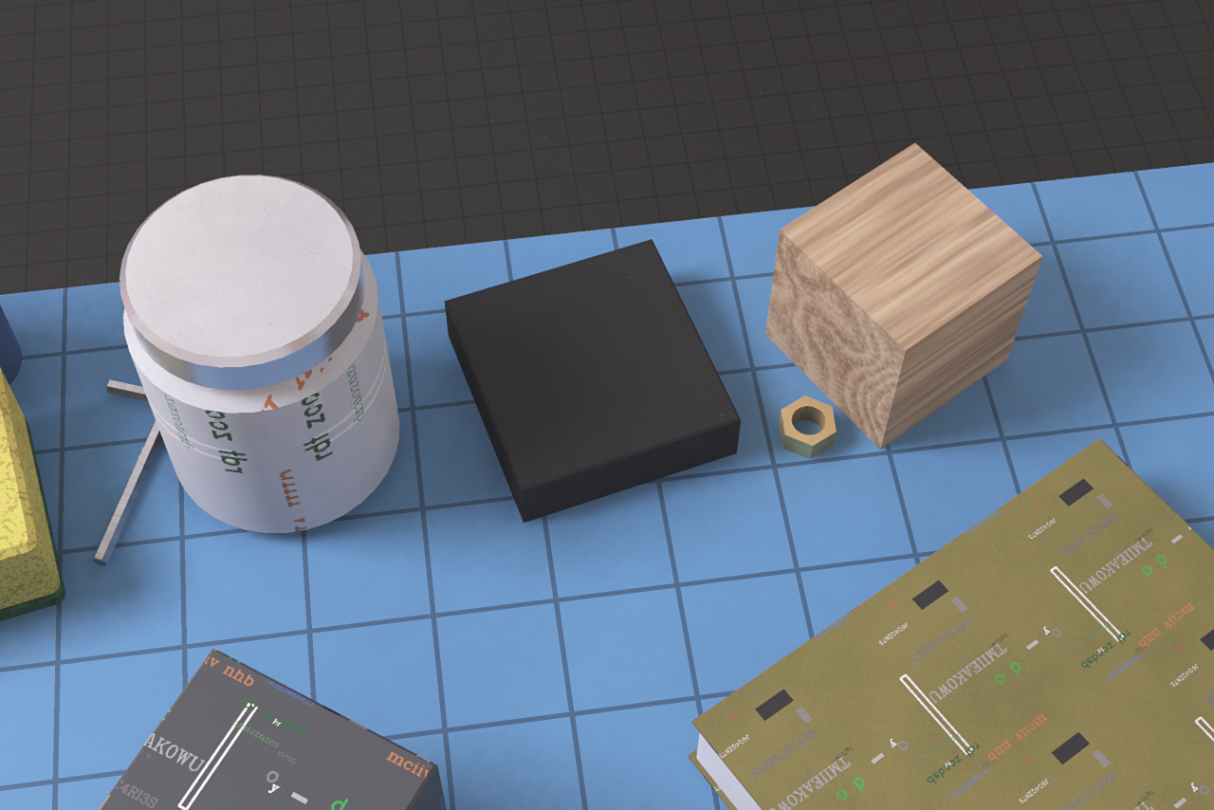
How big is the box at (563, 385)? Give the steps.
Actual size: about 7.3 cm
Edge pixels: (479, 413), (701, 340)
Size in pixels = sqrt((701 - 479)^2 + (413 - 340)^2) = 234 px
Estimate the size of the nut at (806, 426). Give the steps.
Actual size: about 2.0 cm
Edge pixels: (803, 397), (811, 457)
Size in pixels = sqrt((811 - 803)^2 + (457 - 397)^2) = 61 px
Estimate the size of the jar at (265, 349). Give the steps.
Actual size: about 10.8 cm
Edge pixels: (202, 183), (330, 519)
Size in pixels = sqrt((330 - 202)^2 + (519 - 183)^2) = 360 px
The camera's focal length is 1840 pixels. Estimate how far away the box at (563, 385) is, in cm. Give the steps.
Depth = focal length * actual size / size in pixels = 1840 * 7.3 / 234 = 57.4 cm
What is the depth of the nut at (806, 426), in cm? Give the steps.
Depth = focal length * actual size / size in pixels = 1840 * 2.0 / 61 = 60.3 cm
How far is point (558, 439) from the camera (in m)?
0.554
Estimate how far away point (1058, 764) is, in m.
0.494
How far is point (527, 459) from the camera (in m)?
0.550
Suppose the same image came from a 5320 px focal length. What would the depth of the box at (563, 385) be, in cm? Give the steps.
Depth = focal length * actual size / size in pixels = 5320 * 7.3 / 234 = 166.0 cm
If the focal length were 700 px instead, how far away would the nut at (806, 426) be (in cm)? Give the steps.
Depth = focal length * actual size / size in pixels = 700 * 2.0 / 61 = 23.0 cm
